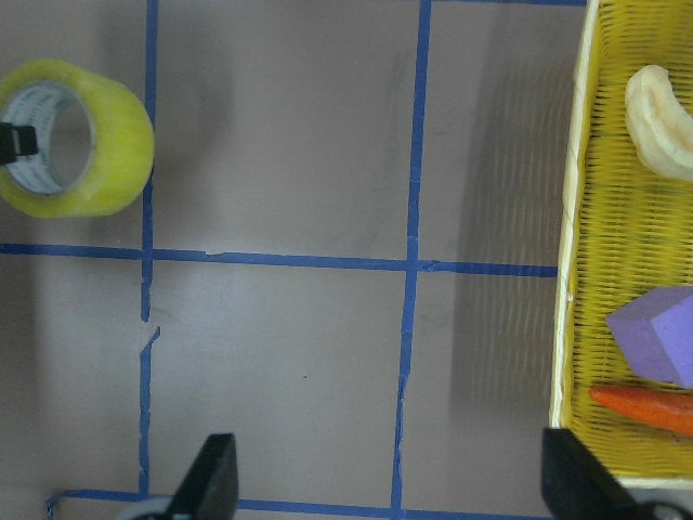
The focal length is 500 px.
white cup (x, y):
Not in frame.
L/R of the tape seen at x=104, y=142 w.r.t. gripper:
Left.
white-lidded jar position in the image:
Not in view.
